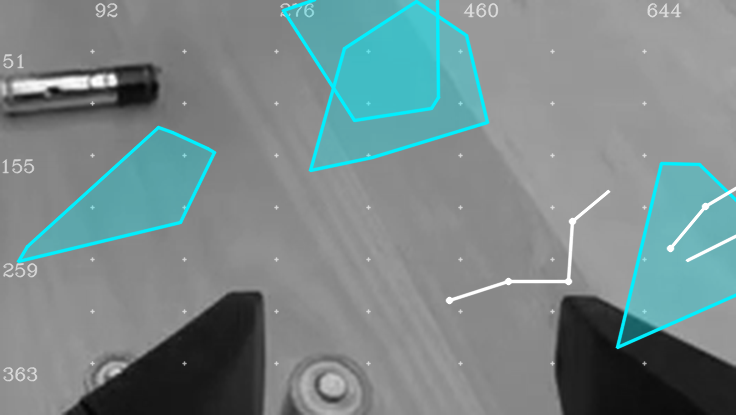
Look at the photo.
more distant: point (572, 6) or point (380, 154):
point (572, 6)
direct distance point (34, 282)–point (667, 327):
16.0 centimetres
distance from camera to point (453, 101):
28.5 centimetres
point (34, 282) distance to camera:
20.7 centimetres
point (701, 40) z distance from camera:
34.3 centimetres
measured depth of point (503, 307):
23.4 centimetres
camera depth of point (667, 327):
24.2 centimetres
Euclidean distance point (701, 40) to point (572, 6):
5.1 centimetres
